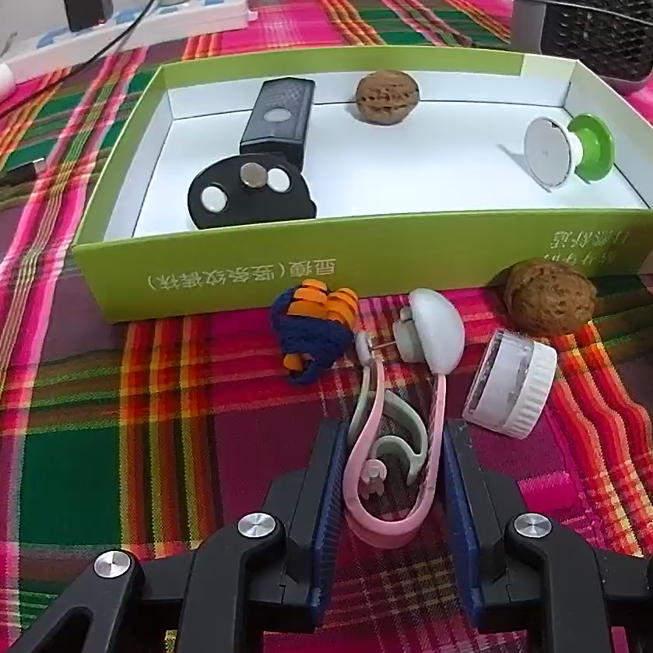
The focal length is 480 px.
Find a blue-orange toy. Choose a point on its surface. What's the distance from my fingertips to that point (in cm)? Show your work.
Where the fingertips would meet: pixel (390, 436), depth ≈ 13.1 cm
Blue-orange toy: pixel (312, 321), depth ≈ 13.2 cm
Forward = object depth - fingertip depth = 13.2 - 13.1 = 0.1 cm
Right of the fingertips ≈ -2.2 cm
Down from the fingertips ≈ -3.2 cm
Straight-line distance = sqrt(forward^2 + right^2 + down^2) = sqrt(0.1^2 + (-2.2)^2 + (-3.2)^2) = 3.9 cm
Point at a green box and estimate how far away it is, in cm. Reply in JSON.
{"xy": [139, 276], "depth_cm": 12.9}
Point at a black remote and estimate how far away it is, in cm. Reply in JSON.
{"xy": [277, 125], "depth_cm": 18.6}
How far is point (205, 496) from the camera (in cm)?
11.3
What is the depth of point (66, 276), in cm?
15.6
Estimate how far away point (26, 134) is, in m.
0.23
